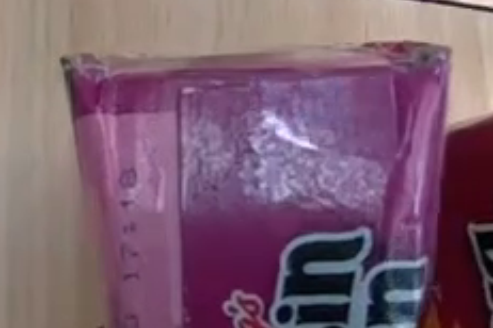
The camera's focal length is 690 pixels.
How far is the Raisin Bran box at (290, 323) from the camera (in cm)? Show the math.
Real size ≈ 3.1 cm
Edge pixels: (107, 323), (417, 323)
Size in pixels = 417 - 107 = 310 px
Distance from the camera = focal length × real size / size in pixels = 690 × 3.1 / 310 = 6.9 cm
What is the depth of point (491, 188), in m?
0.122
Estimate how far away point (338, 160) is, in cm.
6.8
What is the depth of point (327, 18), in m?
0.205
